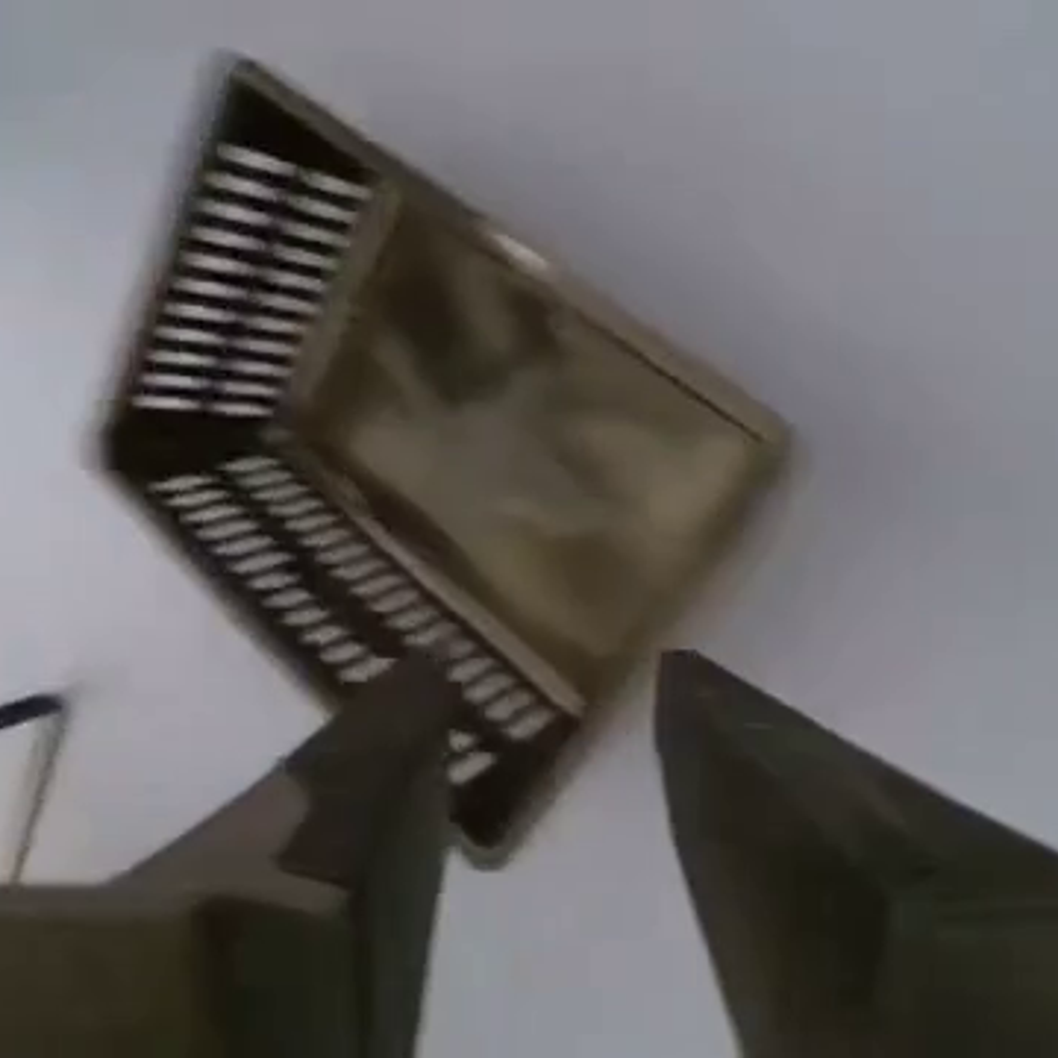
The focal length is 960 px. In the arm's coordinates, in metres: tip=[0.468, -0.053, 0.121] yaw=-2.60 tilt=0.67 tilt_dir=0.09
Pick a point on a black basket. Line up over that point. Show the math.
Black basket: pixel (210, 468)
Where the gripper would land: (839, 592)
Error right in the picture ≈ -0.165 m
Error up in the picture ≈ 0.028 m
Picture right, in the arm's axes = (cos(yaw), sin(yaw)) = (cos(-2.60), sin(-2.60)) = (-0.857, -0.516)
Picture up, in the arm's axes = (-sin(yaw), cos(yaw)) = (0.516, -0.857)
Move = error right · picture right + error up · picture up = -0.165 · (-0.857, -0.516) + 0.028 · (0.516, -0.857) = (0.156, 0.061) m
Target = tip + move = (0.468, -0.053) + (0.156, 0.061) = (0.624, 0.008) m
Length of the move = √(0.156² + 0.061²) = 0.168 m
Lined up before the move (within 0.02 m)? 0.168 ≥ 0.02, so no
